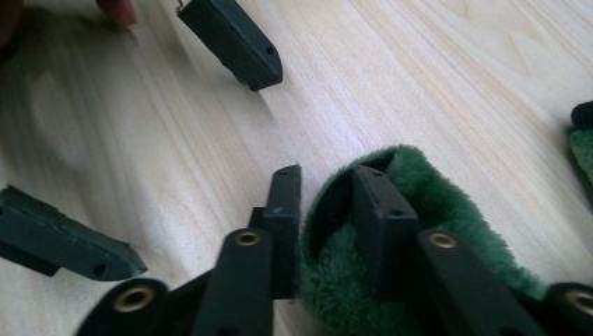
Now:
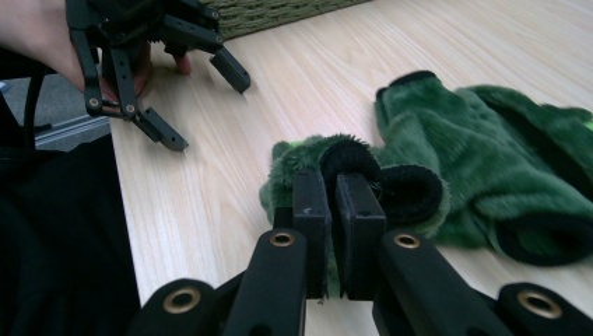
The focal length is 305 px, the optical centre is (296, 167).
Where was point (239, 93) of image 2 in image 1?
[252, 89]
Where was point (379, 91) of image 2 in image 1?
[590, 102]
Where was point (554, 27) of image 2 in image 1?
out of view
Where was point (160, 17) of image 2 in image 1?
out of view
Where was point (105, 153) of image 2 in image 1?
out of view
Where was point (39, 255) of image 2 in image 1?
out of view
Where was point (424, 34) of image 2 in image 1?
out of view
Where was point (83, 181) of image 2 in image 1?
out of view
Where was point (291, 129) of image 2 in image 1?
hidden
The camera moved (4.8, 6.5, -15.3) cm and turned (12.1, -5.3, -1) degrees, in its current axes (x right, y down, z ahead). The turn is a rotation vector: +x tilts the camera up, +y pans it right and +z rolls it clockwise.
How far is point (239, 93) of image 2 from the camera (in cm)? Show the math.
Match in image 1: (252, 89)
Lens distortion: small
Without the rotation = (252, 89) rotated by (-12.1, 5.3, 1) degrees = (282, 155)
Shift in y = 155 − 93 = 62 px
Pixels from centre = 155 − 167 = -12 px
Depth = (focal length × move down − pixels from centre × move ahead) / shift = (305 × 6.5 − (-12) × (-15.3)) / 62 = (1982.5 − 183.6) / 62 = 1798.9 / 62 = 29.0 cm
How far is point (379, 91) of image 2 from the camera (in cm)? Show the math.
Match in image 1: (590, 102)
Lens distortion: small
Without the rotation = (590, 102) rotated by (-12.1, 5.3, 1) degrees = (643, 170)
Shift in x = 643 − 379 = 264 px
Pixels from centre = 643 − 296 = 347 px
Depth = (focal length × move right − pixels from centre × move ahead) / shift = (305 × 4.8 − 347 × (-15.3)) / 264 = (1464 − (-5309.1)) / 264 = 6773.1 / 264 = 25.7 cm
